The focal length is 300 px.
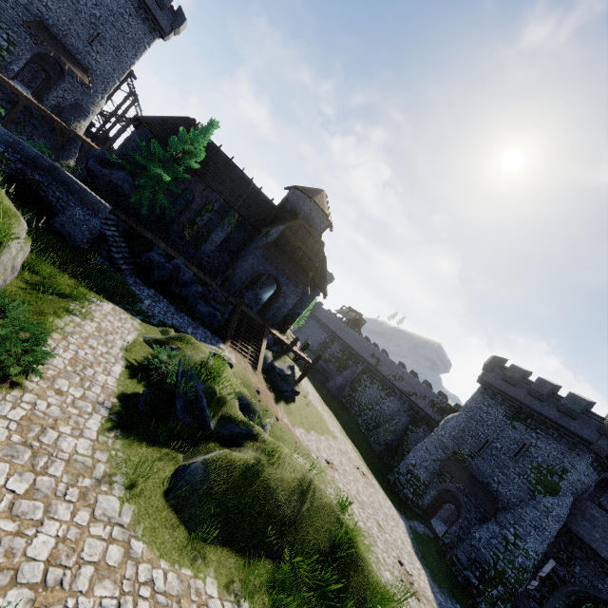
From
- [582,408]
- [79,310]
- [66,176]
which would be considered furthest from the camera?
[582,408]

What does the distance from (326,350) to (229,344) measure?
4063cm

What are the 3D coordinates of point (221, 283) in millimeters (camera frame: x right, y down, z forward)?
(-6956, -1729, 25734)

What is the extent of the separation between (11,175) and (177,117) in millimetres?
14198

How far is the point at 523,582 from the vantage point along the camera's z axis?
21812 mm

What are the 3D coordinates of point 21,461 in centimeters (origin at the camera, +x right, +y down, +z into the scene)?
(-446, 248, 480)

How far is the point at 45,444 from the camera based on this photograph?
17.5 feet

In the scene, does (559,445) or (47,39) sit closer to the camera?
(559,445)

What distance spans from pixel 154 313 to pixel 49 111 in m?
29.6

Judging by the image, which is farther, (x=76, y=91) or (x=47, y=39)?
(x=76, y=91)

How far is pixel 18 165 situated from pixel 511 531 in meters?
38.5

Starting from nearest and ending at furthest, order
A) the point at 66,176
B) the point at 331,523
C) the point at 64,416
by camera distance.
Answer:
the point at 64,416 < the point at 331,523 < the point at 66,176

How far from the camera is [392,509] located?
79.8 ft

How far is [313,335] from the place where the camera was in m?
66.2

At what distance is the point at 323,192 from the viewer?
3191 cm

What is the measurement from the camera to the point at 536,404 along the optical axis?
26719 mm

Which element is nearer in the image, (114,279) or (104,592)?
(104,592)

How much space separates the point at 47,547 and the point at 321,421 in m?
27.8

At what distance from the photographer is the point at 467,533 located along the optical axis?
2498 cm

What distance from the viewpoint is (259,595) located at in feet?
18.8

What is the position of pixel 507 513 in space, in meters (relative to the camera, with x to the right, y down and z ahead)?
(15.99, 16.44, 23.86)

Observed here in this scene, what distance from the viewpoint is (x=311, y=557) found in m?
7.07

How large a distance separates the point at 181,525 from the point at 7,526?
9.28ft
